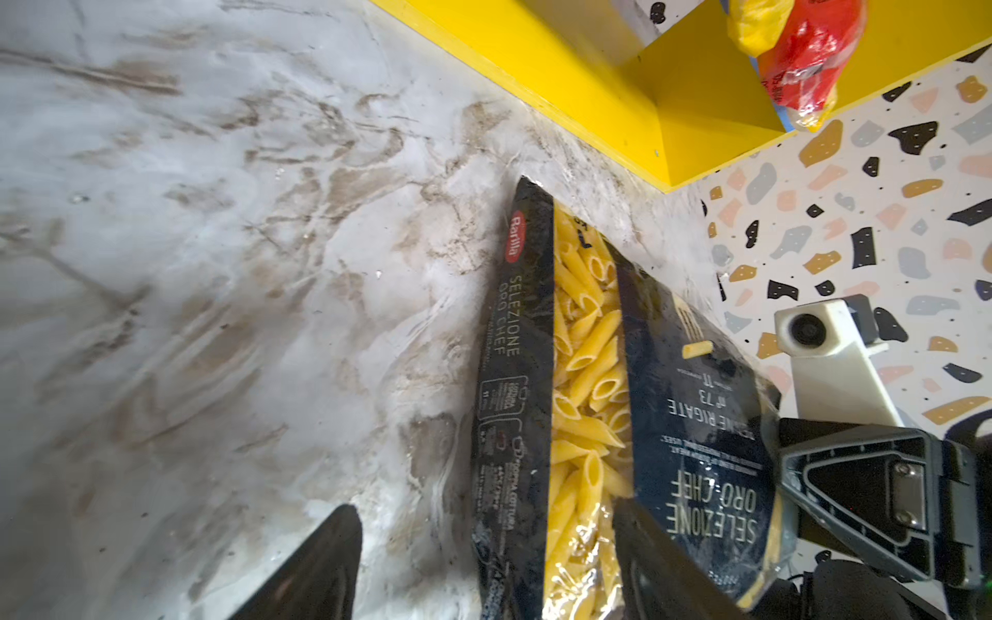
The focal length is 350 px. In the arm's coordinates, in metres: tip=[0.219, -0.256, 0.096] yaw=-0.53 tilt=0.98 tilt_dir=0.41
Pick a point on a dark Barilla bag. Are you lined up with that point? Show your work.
Dark Barilla bag: at (621, 403)
Where the gripper would land, going straight down: (359, 491)
Offset right in the image ≈ 0.098 m
Offset up in the image ≈ 0.036 m
Image right, in the arm's axes = (cos(yaw), sin(yaw)) = (cos(-0.53), sin(-0.53)) = (0.863, -0.506)
Image up, in the arm's axes = (-sin(yaw), cos(yaw)) = (0.506, 0.863)
Move = offset right × image right + offset up × image up = 0.098 × (0.863, -0.506) + 0.036 × (0.506, 0.863) = (0.103, -0.019) m
New position = tip + move = (0.219, -0.256) + (0.103, -0.019) = (0.322, -0.275) m
Distance to move = √(0.103² + (-0.019)²) = 0.105 m
Lined up (within 0.02 m)? 0.105 ≥ 0.02, so no
